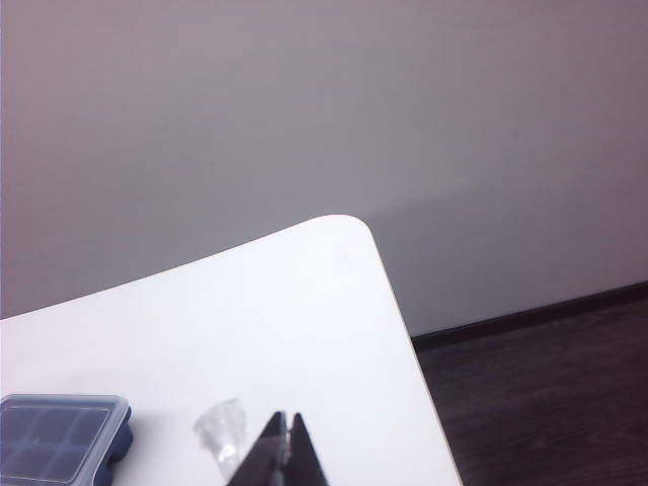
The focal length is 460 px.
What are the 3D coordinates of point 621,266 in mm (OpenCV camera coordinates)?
(681, 59, 1081)

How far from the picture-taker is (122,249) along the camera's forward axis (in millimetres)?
857

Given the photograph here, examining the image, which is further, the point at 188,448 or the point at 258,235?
the point at 258,235

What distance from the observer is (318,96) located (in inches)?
28.91

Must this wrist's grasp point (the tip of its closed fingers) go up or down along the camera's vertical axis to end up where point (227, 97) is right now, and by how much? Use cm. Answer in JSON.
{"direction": "up", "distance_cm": 26.0}

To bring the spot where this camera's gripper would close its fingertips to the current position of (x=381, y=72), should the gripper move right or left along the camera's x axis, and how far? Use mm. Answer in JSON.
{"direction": "right", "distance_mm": 90}

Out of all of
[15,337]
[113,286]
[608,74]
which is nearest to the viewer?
[15,337]

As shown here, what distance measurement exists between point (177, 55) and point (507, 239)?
0.724m

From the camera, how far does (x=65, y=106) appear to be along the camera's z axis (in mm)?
689

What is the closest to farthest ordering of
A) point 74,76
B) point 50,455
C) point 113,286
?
point 50,455
point 74,76
point 113,286

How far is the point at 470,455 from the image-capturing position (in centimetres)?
104.5

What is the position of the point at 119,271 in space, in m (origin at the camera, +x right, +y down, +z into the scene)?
(-0.403, 0.058, 0.887)

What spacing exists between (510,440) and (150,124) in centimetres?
99.4

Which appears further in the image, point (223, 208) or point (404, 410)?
point (223, 208)

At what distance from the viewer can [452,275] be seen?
1026 mm

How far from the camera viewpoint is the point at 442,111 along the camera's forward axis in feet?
2.555

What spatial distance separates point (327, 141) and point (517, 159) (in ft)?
1.185

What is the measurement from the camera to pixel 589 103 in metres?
0.807

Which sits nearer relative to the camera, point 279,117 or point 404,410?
point 404,410

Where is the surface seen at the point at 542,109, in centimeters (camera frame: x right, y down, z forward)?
(36.8, -22.8, 80.2)

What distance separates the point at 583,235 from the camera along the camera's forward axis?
1002 mm

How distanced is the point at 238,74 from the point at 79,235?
0.412 meters

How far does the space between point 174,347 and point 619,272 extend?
107.5cm

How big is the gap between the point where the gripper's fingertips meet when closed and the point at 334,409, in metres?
0.231

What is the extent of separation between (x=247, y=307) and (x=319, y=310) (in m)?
0.069

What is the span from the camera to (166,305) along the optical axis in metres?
0.438

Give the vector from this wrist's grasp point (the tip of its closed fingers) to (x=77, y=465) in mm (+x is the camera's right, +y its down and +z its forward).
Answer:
(-148, 102, 191)
